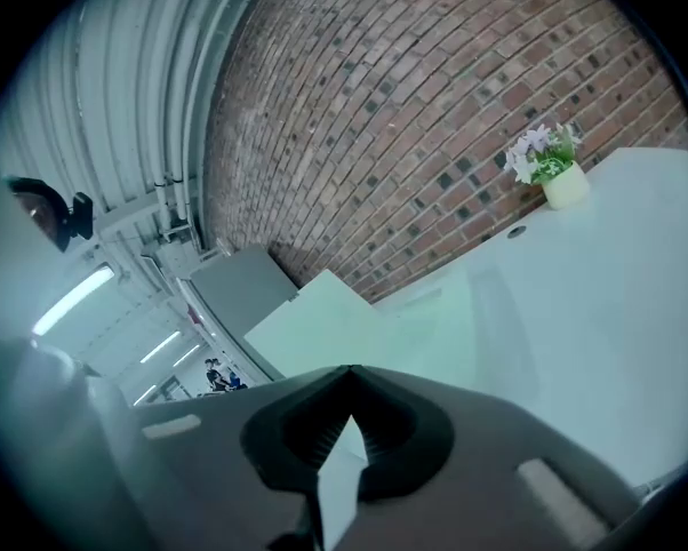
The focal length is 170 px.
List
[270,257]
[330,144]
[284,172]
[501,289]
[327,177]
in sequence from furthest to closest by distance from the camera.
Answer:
[270,257]
[284,172]
[327,177]
[330,144]
[501,289]

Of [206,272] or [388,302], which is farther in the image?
[206,272]

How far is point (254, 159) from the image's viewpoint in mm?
833

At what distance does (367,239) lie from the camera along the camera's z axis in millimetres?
730

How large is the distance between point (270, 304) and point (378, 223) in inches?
29.05

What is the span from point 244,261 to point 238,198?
1.702 feet

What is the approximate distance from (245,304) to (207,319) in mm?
213

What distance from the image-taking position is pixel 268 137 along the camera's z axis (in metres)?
0.713

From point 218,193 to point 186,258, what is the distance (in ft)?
4.554

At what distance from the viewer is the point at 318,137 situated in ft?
1.968

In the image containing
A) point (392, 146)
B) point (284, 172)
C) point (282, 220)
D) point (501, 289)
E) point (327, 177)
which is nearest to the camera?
point (501, 289)

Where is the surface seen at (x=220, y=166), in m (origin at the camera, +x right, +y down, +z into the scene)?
(-0.951, -0.843, 1.039)

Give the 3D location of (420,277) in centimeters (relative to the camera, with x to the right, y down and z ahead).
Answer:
(31.5, 0.6, 67.8)

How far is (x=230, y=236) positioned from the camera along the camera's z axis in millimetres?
1461

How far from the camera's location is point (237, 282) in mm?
897

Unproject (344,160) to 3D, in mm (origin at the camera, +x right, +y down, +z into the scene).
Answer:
(1, -447, 602)

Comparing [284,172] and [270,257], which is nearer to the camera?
[284,172]

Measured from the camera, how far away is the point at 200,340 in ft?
10.882

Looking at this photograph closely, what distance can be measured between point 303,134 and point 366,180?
0.361 metres

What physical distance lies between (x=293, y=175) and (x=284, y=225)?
30.9cm

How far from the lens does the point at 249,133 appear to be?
749mm

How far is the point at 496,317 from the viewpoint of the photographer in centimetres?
23.3

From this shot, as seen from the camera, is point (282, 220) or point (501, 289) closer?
point (501, 289)
